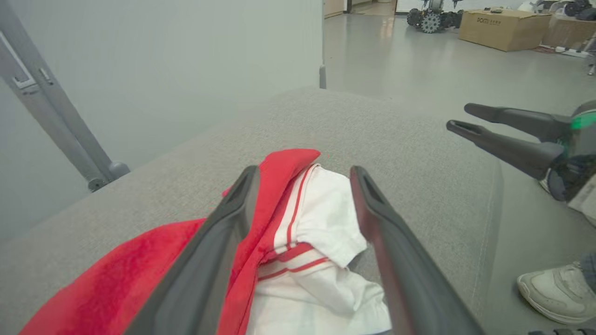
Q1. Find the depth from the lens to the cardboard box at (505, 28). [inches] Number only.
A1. 73.4

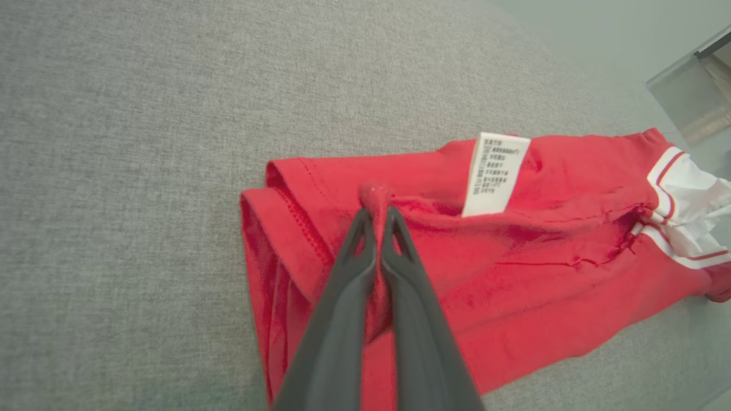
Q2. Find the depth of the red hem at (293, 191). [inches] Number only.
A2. 5.2

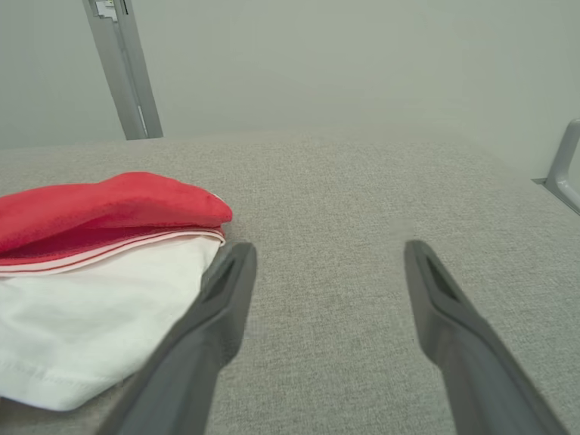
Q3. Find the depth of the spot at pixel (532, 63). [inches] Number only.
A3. 30.2

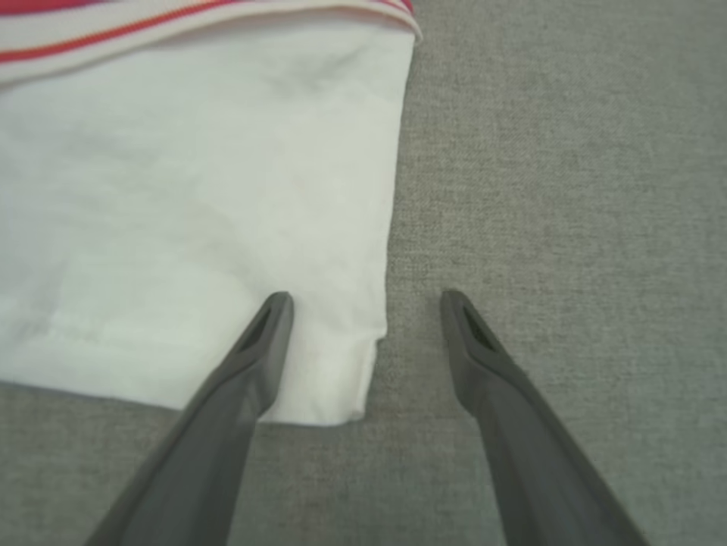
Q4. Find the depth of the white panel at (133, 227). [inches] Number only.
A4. 3.9

